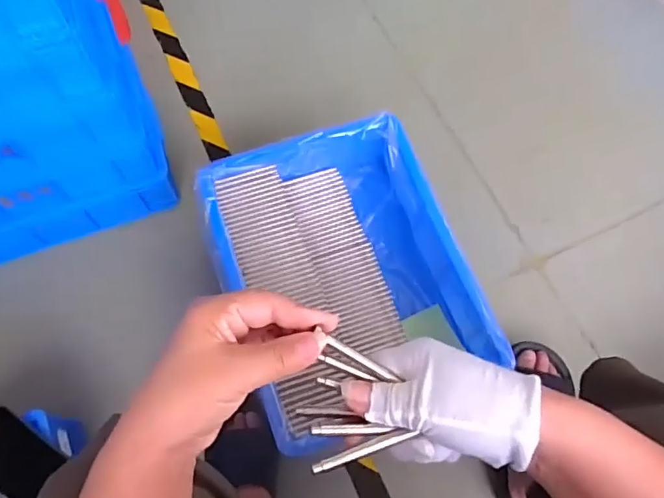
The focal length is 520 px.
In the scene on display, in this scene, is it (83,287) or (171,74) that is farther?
(171,74)

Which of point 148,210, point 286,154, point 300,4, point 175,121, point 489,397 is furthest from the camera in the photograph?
point 300,4

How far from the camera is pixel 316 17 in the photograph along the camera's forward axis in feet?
3.65

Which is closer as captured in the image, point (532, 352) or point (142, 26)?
point (532, 352)

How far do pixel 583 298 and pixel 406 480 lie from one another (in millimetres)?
415

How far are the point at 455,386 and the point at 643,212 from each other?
0.67 meters

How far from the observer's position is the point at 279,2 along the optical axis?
1116 mm

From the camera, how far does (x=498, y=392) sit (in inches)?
11.67

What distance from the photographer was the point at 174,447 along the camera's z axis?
0.935 ft

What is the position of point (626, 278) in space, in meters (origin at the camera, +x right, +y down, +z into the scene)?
(0.463, 0.046, 0.818)

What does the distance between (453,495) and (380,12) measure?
91.1 centimetres

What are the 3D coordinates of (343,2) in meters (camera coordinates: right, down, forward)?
(0.025, -0.519, 1.097)

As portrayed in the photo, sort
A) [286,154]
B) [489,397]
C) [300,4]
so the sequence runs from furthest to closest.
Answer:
[300,4]
[286,154]
[489,397]

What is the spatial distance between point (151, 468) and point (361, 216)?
577mm

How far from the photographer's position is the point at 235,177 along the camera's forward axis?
737 millimetres

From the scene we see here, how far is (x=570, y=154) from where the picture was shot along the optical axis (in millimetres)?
873

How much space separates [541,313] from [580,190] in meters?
0.22

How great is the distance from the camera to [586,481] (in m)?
0.29

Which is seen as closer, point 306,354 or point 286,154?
point 306,354

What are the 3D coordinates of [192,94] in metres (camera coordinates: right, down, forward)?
(-0.277, -0.306, 1.032)

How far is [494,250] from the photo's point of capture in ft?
3.11

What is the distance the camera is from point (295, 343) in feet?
1.03

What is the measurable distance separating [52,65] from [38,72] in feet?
0.07
